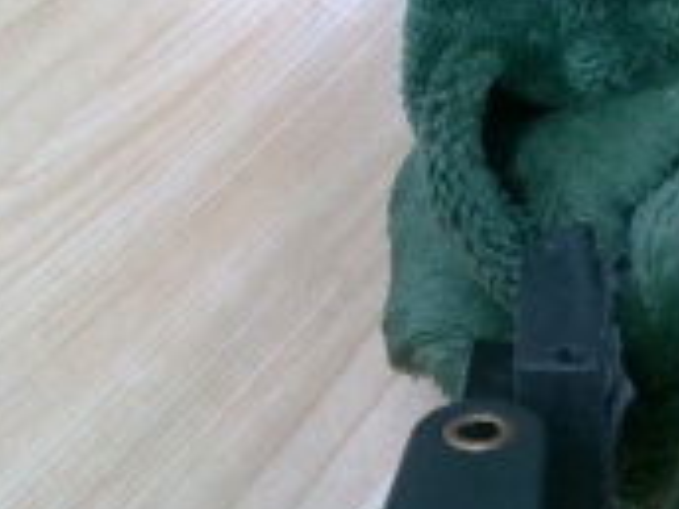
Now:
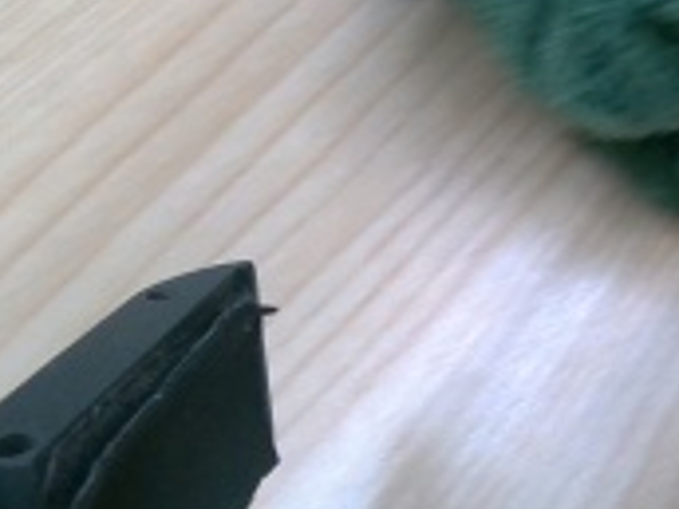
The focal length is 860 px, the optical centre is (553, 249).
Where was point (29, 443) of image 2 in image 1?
on the gripper
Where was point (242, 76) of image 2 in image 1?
[336, 489]
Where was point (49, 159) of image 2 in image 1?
out of view
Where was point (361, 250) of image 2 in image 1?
out of view
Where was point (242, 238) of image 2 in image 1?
out of view
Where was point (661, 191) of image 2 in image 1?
out of view
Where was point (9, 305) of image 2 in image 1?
out of view
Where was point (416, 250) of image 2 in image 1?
out of view
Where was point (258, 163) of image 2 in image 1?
out of view
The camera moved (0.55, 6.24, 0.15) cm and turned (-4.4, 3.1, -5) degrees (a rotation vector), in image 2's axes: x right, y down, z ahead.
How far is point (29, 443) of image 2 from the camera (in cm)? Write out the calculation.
Same point in image 1: it moves with the camera, so can't triangulate
Depth ~ 6.1 cm
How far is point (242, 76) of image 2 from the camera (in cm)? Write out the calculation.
Same point in image 1: (336, 489)
Lens distortion: small
With the camera's turn undone = (336, 489) rotated by (4.4, -3.1, 5) degrees = (273, 401)
Shift in y = 401 - 76 = 325 px
Pixels from centre = 401 - 249 = 152 px
Depth = (focal length * move down - pixels from centre * move ahead) / shift = (860 * 6.24 - 152 * 0.15) / 325 = (5366.4 - 22.8) / 325 = 5343.6 / 325 = 16.4 cm
